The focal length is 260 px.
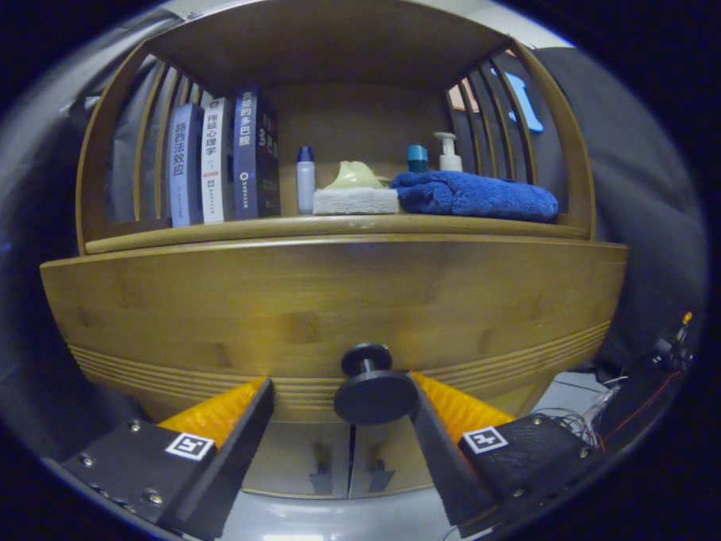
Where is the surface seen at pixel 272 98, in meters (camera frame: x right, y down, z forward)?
(-0.180, -0.446, 0.427)

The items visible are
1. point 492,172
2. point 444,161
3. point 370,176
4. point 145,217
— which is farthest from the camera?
point 444,161

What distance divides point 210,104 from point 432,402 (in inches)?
19.91

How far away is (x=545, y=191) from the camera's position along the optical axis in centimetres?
24.1

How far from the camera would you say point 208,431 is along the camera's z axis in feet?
0.235

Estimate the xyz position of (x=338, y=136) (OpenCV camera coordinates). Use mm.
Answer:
(-38, -323, 474)

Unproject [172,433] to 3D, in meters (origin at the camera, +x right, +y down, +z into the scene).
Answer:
(-0.067, 0.068, 0.057)

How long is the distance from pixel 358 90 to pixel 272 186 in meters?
0.341

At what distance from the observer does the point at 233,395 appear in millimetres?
107

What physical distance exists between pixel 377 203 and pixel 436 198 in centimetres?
7.6

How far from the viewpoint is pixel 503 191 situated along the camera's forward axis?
8.94 inches

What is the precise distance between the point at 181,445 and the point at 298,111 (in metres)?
0.615

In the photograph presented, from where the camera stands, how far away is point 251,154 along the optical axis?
0.317 m

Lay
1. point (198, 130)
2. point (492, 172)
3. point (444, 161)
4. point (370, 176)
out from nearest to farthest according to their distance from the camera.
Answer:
point (370, 176)
point (198, 130)
point (492, 172)
point (444, 161)

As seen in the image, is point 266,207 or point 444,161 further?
point 444,161

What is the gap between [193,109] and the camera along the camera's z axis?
0.871 feet

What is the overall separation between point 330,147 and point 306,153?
0.357ft

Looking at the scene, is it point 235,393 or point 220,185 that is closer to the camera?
point 235,393

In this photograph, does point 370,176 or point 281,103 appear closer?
point 370,176

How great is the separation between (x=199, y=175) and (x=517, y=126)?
49.7 centimetres

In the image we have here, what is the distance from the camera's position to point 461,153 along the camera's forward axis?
472 mm

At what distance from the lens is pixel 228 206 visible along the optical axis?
346 mm

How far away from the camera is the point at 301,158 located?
397 mm
